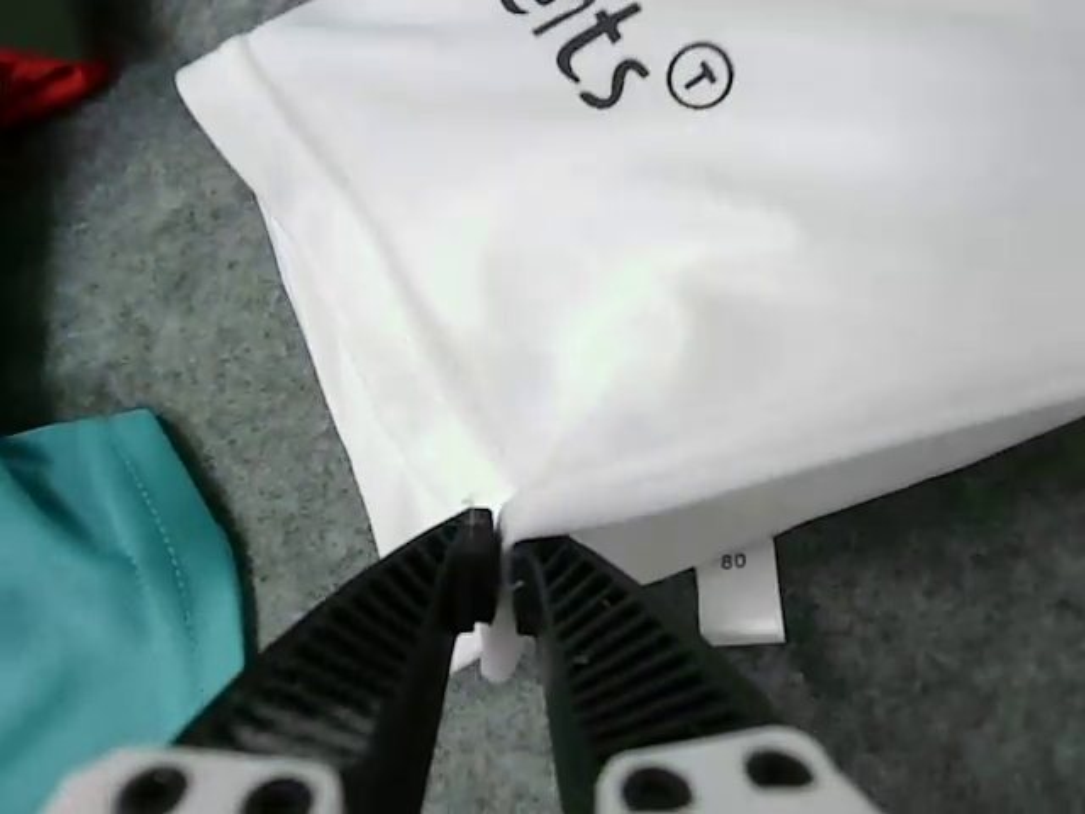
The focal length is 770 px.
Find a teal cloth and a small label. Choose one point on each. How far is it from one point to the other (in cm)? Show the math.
Teal cloth: at (100, 560), depth ≈ 15.7 cm
Small label: at (734, 590), depth ≈ 13.8 cm
Offset across the image ≈ 12.3 cm
Depth offset = 15.7 - 13.8 = 1.9 cm
Distance = √(offset across the image² + depth offset²) = √(12.3² + 1.9²) = 12.4 cm
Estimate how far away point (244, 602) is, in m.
0.17
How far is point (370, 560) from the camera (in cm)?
16.0
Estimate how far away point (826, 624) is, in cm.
13.6
